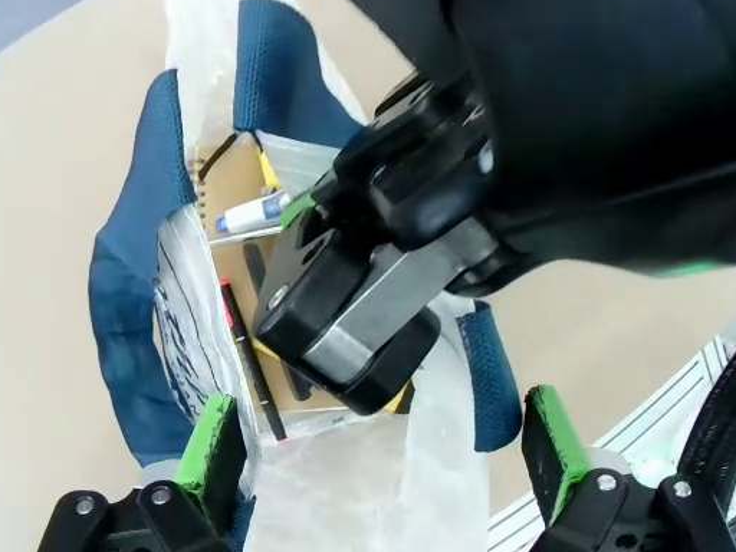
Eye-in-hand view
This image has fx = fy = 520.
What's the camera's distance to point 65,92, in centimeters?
37.7 cm
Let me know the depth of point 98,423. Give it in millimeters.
382 mm
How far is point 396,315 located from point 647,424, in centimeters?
68.5 cm
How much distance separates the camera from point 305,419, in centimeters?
40.0 cm
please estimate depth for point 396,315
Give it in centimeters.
8.6 cm
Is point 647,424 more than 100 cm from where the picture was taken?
no
